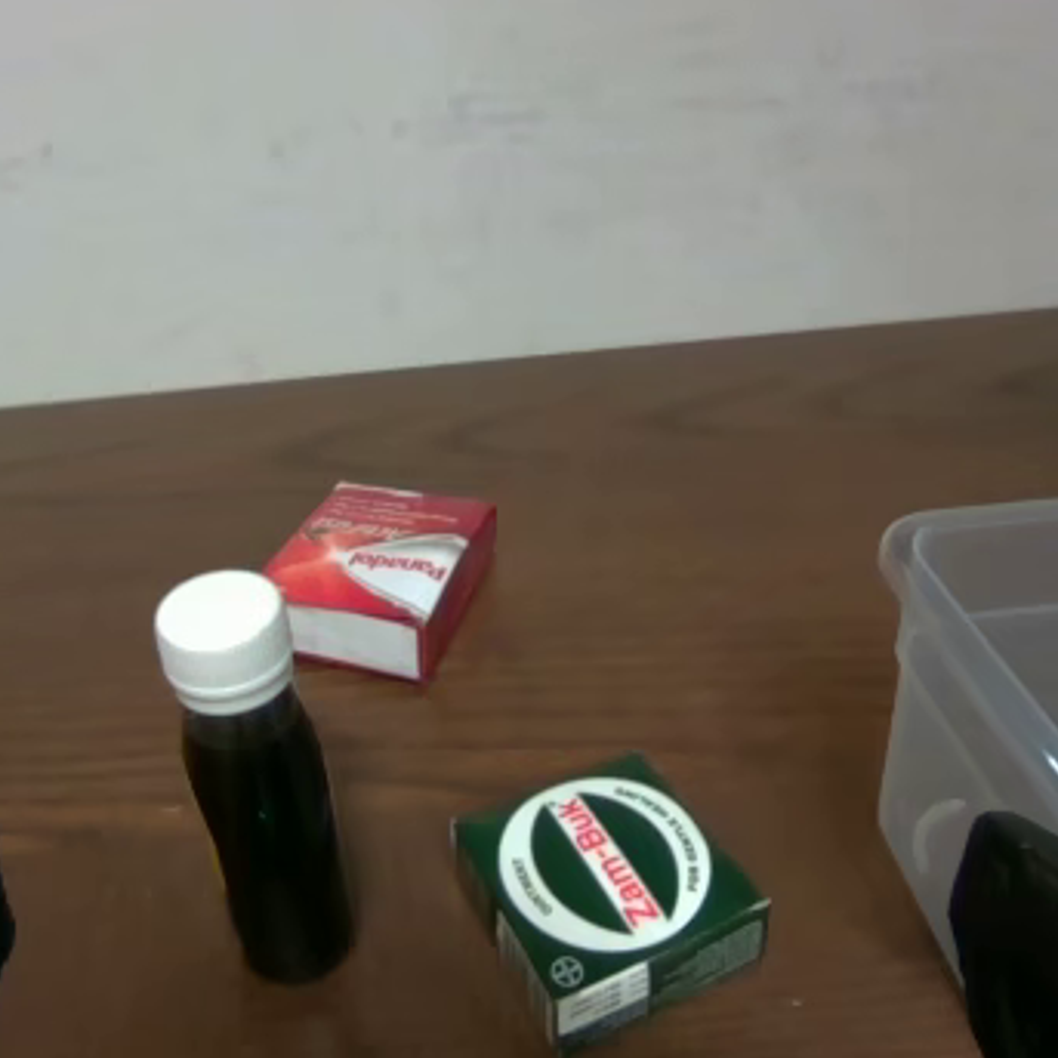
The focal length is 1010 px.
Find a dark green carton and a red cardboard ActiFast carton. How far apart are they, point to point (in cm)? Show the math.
Dark green carton: at (621, 911), depth: about 25.0 cm
Red cardboard ActiFast carton: at (374, 572), depth: about 37.2 cm
Difference across the image: about 10.6 cm
Depth difference = 37.2 - 25.0 = 12.2 cm
Straight-line distance = sqrt(difference across the image^2 + depth difference^2) = sqrt(10.6^2 + 12.2^2) = 16.2 cm
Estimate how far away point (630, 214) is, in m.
0.57
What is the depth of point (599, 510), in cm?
46.4
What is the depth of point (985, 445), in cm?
49.3
